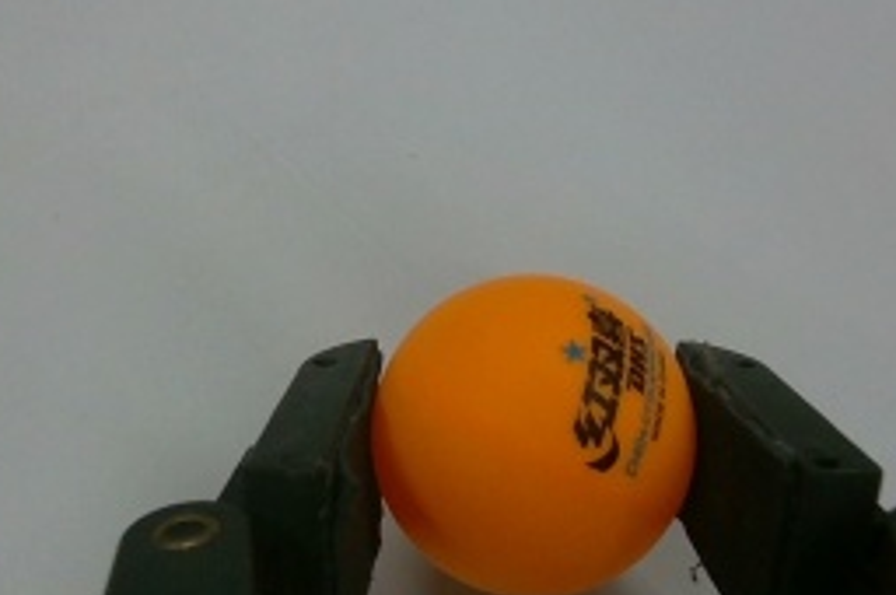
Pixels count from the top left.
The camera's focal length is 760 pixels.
Measured across, the orange ball at <533, 435> comes to three centimetres.
